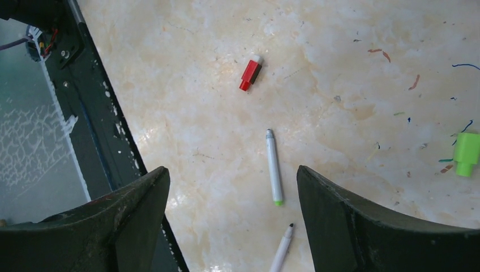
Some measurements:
Operator: If the gripper sweeps from the far left of the camera view to the far right, does it pass the green cap located at (466, 153) after or before passing its current position?
Robot: After.
Operator: For the red cap located at (249, 73) to have a smaller x coordinate than the green cap located at (466, 153), which way must the x-axis increase across the image: left or right?
Robot: Right.
